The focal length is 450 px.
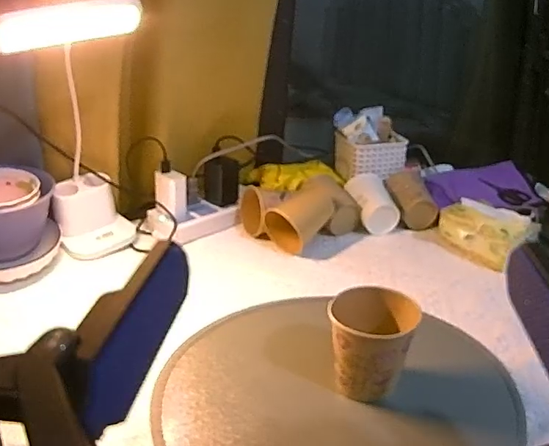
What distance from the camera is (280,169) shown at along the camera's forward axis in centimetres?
69.4

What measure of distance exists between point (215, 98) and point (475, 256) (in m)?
0.427

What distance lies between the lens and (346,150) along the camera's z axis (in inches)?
27.81

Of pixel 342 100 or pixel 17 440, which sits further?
pixel 342 100

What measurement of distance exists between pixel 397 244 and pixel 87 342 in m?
0.575

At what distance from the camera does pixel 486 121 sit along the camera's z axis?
3.881 ft

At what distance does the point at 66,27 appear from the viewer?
0.369 m

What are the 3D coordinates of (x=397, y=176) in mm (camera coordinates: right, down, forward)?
(195, -71, 694)

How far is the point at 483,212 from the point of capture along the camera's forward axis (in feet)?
1.825

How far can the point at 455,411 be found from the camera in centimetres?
33.5

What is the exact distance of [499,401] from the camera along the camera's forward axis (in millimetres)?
338

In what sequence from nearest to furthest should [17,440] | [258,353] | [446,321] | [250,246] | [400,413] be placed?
[17,440] → [400,413] → [258,353] → [446,321] → [250,246]

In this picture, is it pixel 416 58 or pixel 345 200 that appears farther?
pixel 416 58

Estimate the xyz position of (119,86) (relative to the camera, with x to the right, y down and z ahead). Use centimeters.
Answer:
(-20.6, -16.6, 54.0)

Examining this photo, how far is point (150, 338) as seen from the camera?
0.102 m

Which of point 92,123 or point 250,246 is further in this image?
point 250,246

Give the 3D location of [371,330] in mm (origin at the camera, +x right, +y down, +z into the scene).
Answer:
(82, 96, 381)

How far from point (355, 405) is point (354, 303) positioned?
0.089m

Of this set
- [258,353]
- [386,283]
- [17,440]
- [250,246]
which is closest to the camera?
[17,440]

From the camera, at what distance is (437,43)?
3.195 feet

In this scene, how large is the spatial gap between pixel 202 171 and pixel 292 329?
302 mm

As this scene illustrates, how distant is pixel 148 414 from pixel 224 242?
0.315 m

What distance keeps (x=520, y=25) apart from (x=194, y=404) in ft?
4.053
